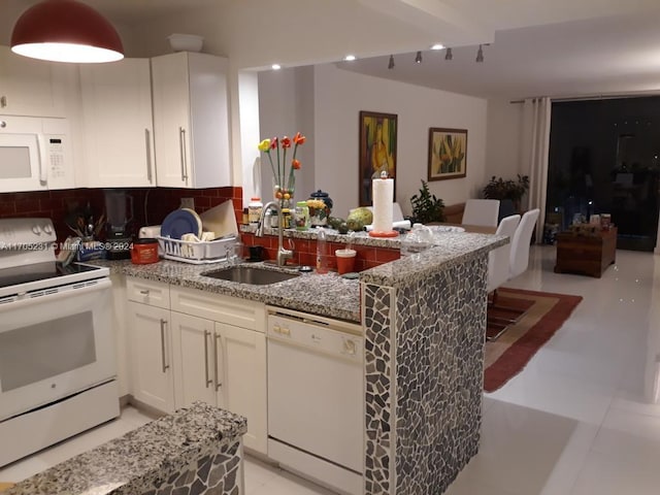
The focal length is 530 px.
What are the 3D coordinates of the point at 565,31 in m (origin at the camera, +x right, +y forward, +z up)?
(1.89, 4.28, 1.73)

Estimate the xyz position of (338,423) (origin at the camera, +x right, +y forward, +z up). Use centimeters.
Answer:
(4, 235, -77)

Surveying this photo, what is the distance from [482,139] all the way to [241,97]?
7083 millimetres

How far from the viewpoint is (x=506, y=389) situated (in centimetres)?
362

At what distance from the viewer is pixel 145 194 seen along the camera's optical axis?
4066 mm

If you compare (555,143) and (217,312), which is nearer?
(217,312)

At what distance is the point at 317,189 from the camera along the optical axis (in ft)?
17.8

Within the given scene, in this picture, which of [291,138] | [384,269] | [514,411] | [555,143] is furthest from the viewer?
[555,143]

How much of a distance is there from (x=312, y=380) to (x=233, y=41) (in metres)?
2.23

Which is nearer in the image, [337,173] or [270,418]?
[270,418]

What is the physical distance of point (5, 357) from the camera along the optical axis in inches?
106

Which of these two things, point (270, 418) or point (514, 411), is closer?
point (270, 418)

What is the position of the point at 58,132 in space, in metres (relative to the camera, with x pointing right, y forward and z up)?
(-1.64, 3.23, 0.69)

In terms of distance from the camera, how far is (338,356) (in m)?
2.29

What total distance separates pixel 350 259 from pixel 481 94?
698 centimetres

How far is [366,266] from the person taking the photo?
2.94 m

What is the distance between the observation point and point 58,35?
1804mm

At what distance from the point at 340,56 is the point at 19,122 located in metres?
1.86

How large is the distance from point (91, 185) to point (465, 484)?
281 centimetres

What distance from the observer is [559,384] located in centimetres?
368

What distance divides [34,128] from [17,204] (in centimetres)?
54

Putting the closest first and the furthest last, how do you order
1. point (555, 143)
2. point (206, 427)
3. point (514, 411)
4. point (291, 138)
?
point (206, 427), point (514, 411), point (291, 138), point (555, 143)

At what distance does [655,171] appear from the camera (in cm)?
841
